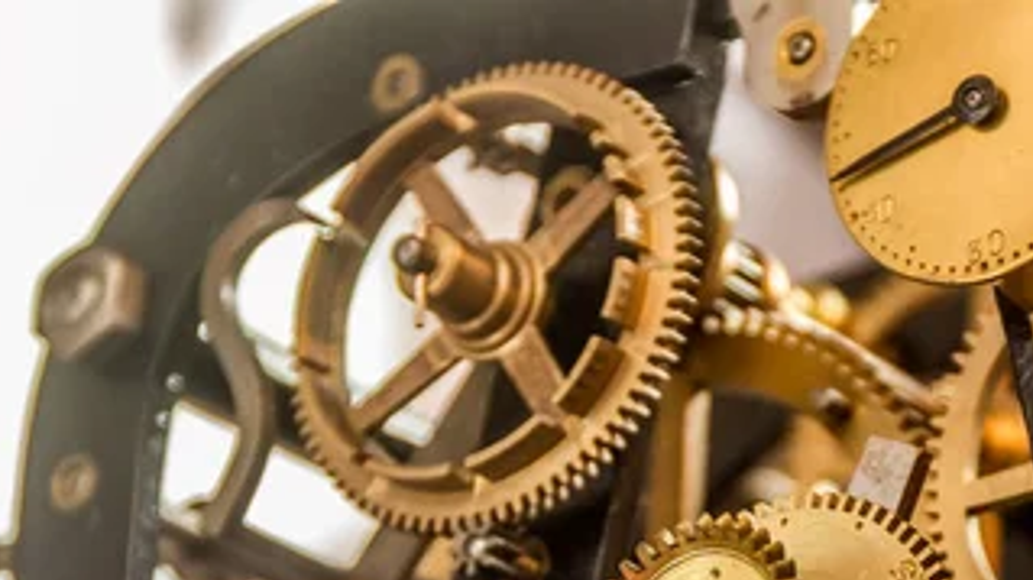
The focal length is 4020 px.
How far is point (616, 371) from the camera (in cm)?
162.1
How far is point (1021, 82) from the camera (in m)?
1.486
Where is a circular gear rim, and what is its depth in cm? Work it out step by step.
Pixel: (594, 371)
Opposite edges: (393, 526), (629, 89)
Size in the image = sqrt((629 - 393)**2 + (526 - 89)**2) = 497 px
Real size ~ 20.2 cm
Distance from the camera = focal length * real size / size in the image = 4020 * 20.2 / 497 = 163.4 cm
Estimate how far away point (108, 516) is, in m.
1.804
